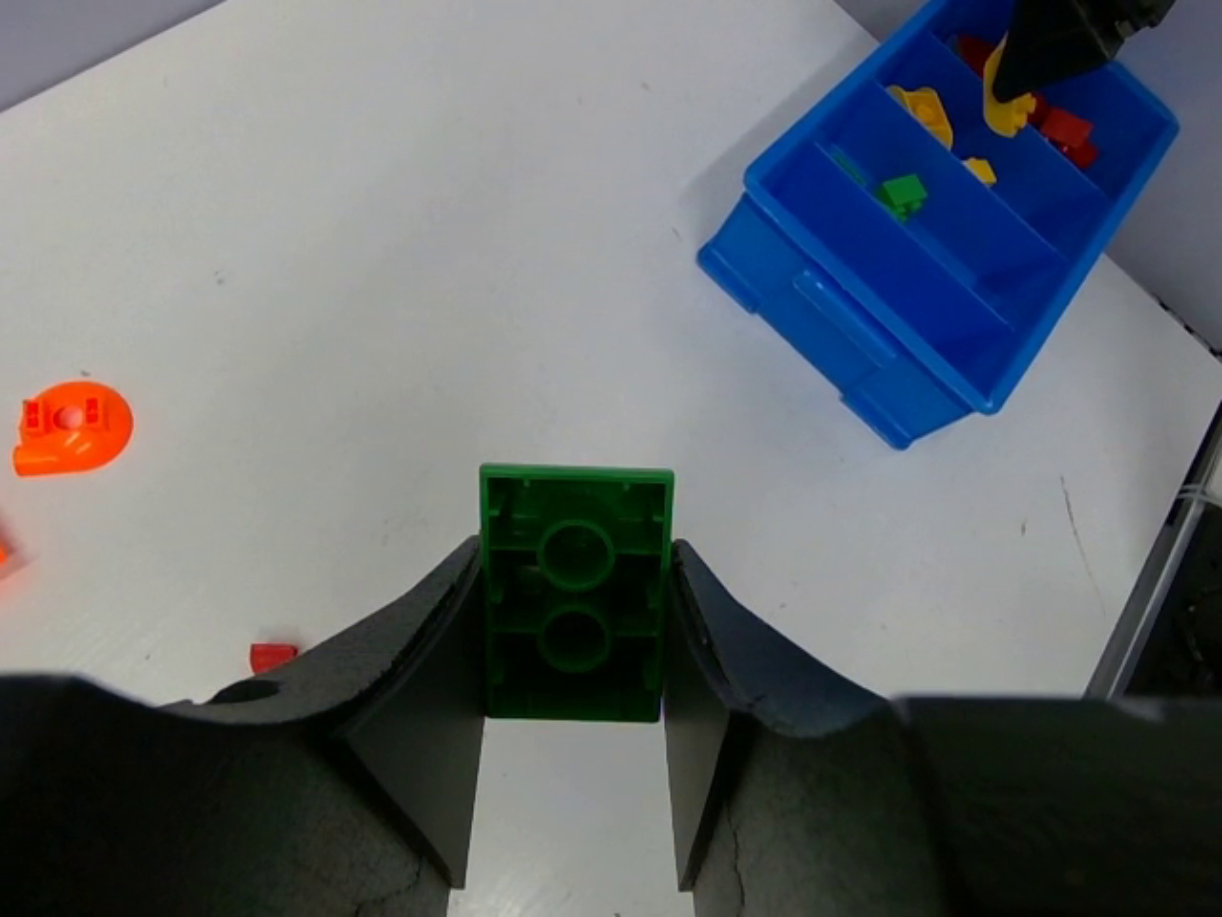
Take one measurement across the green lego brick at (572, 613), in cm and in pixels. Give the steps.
Real size ~ 4.4 cm
Endpoints: (570, 719), (577, 469)
Size in the image = sqrt((577 - 570)**2 + (719 - 469)**2) = 250 px
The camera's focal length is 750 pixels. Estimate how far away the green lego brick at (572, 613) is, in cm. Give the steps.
Distance from the camera = focal length * real size / size in the image = 750 * 4.4 / 250 = 13.2 cm
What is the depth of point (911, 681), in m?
0.448
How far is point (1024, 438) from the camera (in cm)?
52.9
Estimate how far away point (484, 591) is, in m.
0.125
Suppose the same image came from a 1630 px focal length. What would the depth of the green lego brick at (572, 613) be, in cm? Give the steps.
Distance from the camera = focal length * real size / size in the image = 1630 * 4.4 / 250 = 28.7 cm
